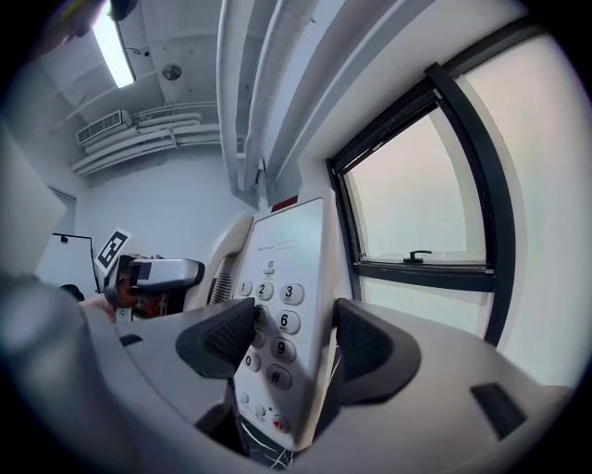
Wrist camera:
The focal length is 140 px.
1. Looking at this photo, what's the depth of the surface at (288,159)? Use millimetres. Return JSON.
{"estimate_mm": 1181}
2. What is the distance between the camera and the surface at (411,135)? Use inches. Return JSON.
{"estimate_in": 19.9}
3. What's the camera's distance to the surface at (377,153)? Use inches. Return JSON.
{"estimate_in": 28.6}
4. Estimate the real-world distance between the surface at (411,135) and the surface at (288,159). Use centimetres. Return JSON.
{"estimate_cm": 96.3}
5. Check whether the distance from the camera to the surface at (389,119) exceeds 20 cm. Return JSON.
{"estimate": true}
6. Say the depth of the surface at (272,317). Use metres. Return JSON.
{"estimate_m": 0.093}
